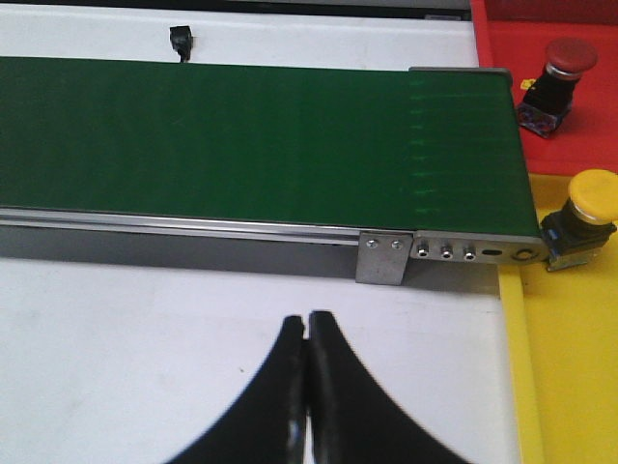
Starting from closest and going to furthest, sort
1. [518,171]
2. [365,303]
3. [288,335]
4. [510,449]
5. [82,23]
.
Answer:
[288,335] < [510,449] < [518,171] < [365,303] < [82,23]

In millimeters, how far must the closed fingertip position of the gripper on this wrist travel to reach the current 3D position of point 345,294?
226

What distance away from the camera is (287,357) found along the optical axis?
90 millimetres

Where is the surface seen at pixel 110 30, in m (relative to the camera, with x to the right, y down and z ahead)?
(-0.216, -0.205, 0.512)

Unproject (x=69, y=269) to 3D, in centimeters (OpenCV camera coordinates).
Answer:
(-18.3, 3.6, 36.0)

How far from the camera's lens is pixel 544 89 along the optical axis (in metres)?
0.379

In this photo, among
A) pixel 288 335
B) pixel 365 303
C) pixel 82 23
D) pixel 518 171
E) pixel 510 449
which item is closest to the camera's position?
pixel 288 335

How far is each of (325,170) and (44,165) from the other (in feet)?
0.631

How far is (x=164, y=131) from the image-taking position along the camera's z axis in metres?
0.341

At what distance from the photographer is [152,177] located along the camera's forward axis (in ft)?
1.045

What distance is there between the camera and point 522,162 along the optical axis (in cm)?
31.3

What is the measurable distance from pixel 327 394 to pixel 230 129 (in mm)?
285

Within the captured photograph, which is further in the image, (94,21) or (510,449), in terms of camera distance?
(94,21)

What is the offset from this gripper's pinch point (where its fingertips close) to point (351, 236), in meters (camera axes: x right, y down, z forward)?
(0.023, -0.023, 0.177)

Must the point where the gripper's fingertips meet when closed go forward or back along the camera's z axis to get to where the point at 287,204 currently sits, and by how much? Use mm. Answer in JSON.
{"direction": "forward", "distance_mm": 185}

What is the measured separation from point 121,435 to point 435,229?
0.760ft

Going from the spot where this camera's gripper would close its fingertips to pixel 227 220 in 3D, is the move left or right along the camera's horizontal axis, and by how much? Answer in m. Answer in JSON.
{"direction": "left", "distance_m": 0.054}

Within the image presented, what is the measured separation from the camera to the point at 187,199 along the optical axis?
30.7 centimetres

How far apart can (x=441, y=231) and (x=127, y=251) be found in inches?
8.83

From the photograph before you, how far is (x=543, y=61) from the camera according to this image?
1.518 ft

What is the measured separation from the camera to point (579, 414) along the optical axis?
0.956ft

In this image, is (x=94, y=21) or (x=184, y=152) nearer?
(x=184, y=152)

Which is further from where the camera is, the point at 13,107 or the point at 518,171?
the point at 13,107

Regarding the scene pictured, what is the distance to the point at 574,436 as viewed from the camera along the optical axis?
285mm

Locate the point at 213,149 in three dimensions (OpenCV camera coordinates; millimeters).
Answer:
(-69, -50, 330)

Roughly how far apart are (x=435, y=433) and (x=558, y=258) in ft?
0.468
